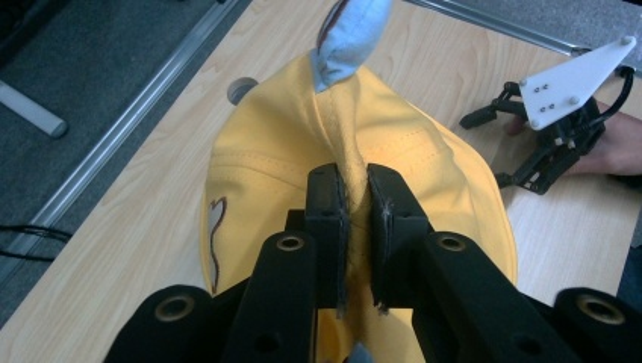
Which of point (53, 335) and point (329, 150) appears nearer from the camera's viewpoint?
point (329, 150)

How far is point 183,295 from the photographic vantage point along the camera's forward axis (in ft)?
0.200

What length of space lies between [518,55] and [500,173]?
212mm

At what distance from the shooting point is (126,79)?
4.174ft

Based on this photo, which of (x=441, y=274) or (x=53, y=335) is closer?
(x=441, y=274)

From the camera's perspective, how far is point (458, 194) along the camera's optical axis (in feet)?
0.461

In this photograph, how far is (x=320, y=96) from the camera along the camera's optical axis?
10.6 cm

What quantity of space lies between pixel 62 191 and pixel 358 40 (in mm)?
1382

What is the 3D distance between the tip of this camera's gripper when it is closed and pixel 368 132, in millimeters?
35

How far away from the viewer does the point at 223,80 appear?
489 millimetres

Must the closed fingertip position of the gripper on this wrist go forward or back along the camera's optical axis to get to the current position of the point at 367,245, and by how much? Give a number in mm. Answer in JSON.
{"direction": "back", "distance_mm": 20}

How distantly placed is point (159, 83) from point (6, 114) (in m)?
0.610

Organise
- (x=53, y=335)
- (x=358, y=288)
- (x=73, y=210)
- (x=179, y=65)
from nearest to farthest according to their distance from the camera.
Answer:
1. (x=358, y=288)
2. (x=53, y=335)
3. (x=73, y=210)
4. (x=179, y=65)

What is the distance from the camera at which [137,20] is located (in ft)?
4.486

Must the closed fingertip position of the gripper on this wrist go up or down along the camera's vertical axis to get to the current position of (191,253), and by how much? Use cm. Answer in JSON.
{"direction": "down", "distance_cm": 8.2}

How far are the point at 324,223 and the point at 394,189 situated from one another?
0.024m

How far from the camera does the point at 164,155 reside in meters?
0.456

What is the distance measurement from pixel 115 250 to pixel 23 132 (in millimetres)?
1216

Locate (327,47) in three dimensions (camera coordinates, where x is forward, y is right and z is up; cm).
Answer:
(9.9, 0.2, 4.0)

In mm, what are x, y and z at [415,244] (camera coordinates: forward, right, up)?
(78, 23, -15)

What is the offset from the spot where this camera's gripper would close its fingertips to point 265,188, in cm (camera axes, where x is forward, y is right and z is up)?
(2.5, -3.3, 0.5)

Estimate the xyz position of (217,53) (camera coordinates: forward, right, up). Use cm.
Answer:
(50.6, -16.0, 19.8)

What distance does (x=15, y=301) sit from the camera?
1.028 metres

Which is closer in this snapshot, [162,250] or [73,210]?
[162,250]

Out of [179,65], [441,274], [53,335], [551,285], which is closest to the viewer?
[441,274]

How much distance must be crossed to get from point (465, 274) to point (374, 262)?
29 millimetres

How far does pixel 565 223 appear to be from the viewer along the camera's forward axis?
382 mm
